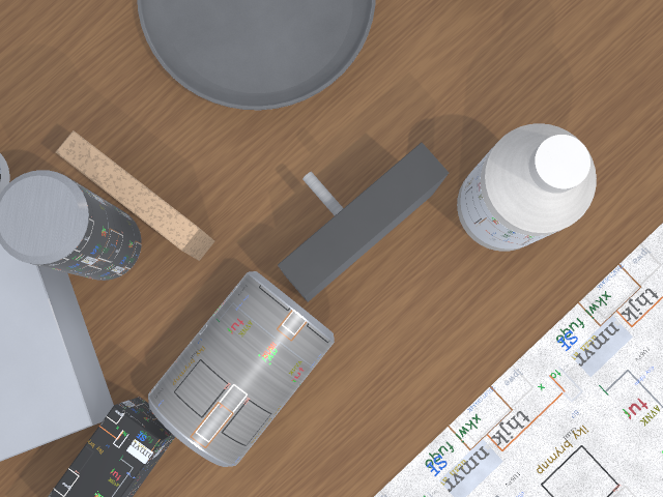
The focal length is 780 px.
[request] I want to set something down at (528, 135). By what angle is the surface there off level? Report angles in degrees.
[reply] 55
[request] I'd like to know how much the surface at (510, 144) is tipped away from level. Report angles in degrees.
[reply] 55
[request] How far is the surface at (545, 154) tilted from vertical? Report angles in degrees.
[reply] 90
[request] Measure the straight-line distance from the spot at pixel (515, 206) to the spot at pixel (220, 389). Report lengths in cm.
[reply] 20.8
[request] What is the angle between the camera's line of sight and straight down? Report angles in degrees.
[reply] 6
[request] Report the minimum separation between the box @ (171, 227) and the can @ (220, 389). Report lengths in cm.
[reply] 3.7
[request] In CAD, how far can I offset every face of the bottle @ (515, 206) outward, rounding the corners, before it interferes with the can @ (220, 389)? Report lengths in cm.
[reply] 12.0
